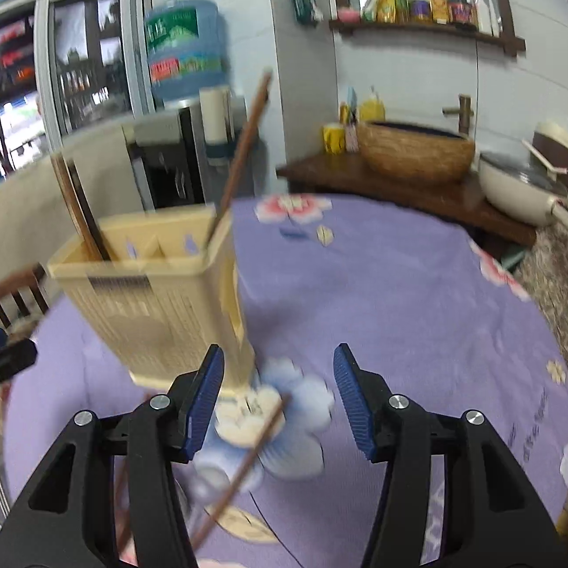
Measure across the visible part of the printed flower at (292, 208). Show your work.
Real size ≈ 15.0 cm
Edge pixels: (255, 207), (329, 209)
Size in pixels = √((329 − 255)² + (209 − 207)²) = 74 px
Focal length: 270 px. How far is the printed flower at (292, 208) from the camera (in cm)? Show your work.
Distance from the camera = focal length × real size ÷ size in pixels = 270 × 15.0 ÷ 74 = 54.7 cm
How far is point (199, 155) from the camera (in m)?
0.76
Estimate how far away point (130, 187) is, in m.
0.92
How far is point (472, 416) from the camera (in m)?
0.06
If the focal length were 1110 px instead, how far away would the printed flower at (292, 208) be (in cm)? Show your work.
Distance from the camera = focal length × real size ÷ size in pixels = 1110 × 15.0 ÷ 74 = 225.0 cm
